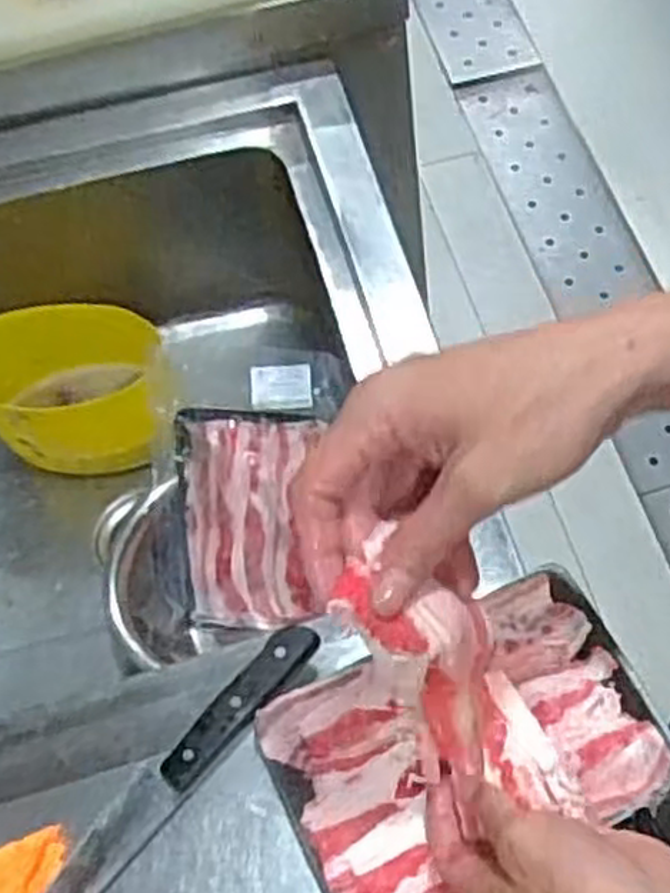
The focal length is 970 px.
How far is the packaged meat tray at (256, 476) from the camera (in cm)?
94.6
